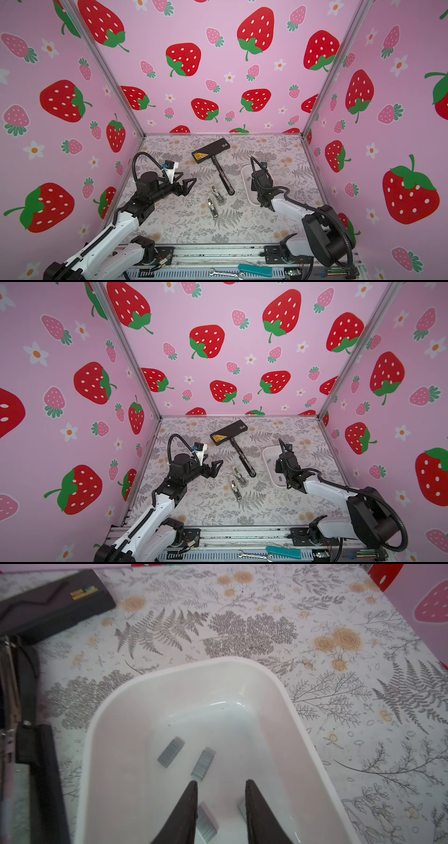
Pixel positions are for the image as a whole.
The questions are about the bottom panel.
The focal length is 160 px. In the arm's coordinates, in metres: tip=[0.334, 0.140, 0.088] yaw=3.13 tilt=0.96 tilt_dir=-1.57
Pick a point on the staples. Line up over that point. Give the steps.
Staples: pixel (170, 751)
Going straight down, the gripper lands at: (221, 789)
Gap right in the image ~ -0.053 m
Gap up in the image ~ 0.034 m
Image right, in the arm's axes = (cos(yaw), sin(yaw)) = (cos(3.13), sin(3.13)) = (-1.000, 0.012)
Image up, in the arm's axes = (-sin(yaw), cos(yaw)) = (-0.012, -1.000)
Move = gap right * image right + gap up * image up = -0.053 * (-1.000, 0.012) + 0.034 * (-0.012, -1.000) = (0.053, -0.035) m
New position = tip + move = (0.334, 0.140) + (0.053, -0.035) = (0.387, 0.105) m
Length of the move = sqrt(0.053**2 + (-0.035)**2) = 0.064 m
Already lined up (within 0.02 m)? 0.064 >= 0.02, so no
